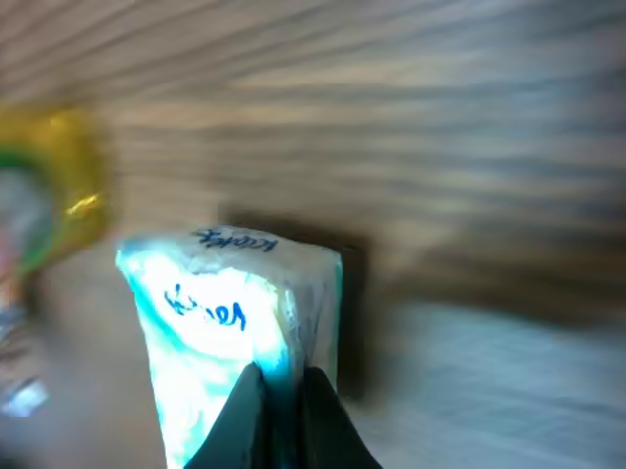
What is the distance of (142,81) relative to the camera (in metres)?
0.121

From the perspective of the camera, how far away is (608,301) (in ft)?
0.275

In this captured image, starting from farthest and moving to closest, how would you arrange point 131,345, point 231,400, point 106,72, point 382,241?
point 131,345 > point 106,72 > point 382,241 > point 231,400

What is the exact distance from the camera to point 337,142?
9.9 centimetres

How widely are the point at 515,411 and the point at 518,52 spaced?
7.8 cm

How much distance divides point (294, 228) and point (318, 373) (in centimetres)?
4.1

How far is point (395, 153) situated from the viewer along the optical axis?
9.4 cm

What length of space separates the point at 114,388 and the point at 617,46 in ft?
0.706

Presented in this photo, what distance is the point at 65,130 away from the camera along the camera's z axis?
142 mm

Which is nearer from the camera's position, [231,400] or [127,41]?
[231,400]

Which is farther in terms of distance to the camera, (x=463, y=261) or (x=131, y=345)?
(x=131, y=345)

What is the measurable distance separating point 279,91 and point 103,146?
0.073 metres

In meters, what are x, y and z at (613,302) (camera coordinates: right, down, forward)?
(0.058, 0.013, 0.084)

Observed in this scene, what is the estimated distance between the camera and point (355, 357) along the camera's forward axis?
118 mm

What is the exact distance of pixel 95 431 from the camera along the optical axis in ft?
0.723

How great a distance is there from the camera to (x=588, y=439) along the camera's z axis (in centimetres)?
9.3

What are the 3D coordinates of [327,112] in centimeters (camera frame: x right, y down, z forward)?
(0.3, -2.8, 9.8)
